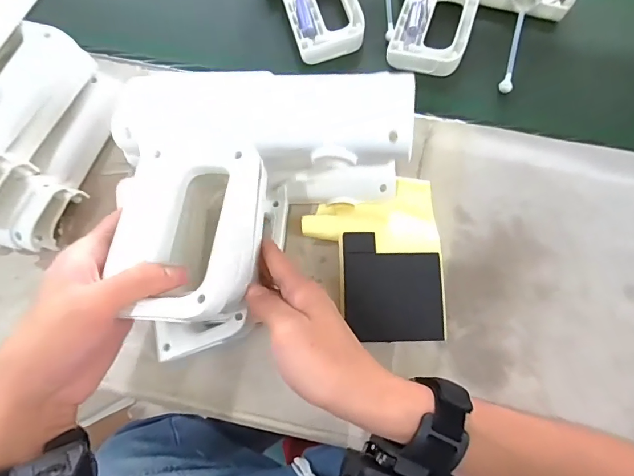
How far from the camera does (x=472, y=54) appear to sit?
504 millimetres

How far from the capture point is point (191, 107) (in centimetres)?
30.1

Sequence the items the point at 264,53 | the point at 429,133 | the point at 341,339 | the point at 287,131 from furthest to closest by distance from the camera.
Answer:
the point at 264,53 > the point at 429,133 > the point at 287,131 > the point at 341,339

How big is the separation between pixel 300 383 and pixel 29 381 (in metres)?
0.145

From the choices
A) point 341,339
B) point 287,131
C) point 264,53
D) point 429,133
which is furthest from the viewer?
point 264,53

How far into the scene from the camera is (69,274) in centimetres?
26.0

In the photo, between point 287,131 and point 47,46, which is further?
point 47,46

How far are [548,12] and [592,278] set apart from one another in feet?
1.094

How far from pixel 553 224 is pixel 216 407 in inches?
14.57

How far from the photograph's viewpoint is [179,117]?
30.0 cm

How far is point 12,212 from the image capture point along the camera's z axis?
373mm

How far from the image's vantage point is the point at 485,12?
20.28 inches

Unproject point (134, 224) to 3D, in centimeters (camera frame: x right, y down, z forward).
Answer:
(-12.1, -0.9, 28.5)

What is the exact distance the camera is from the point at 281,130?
0.955 ft

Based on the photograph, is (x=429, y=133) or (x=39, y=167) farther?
(x=429, y=133)

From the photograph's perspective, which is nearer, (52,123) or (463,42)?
(52,123)

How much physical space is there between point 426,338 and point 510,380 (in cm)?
8.6

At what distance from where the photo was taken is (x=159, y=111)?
0.299 meters

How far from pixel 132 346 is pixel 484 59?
49.8cm

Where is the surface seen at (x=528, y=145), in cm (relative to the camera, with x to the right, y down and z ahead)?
(22.9, -9.9, 44.1)

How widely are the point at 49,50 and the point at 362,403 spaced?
0.384m

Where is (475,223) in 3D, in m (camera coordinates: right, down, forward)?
(0.161, -0.015, 0.417)

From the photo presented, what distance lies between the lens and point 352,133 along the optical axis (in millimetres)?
282
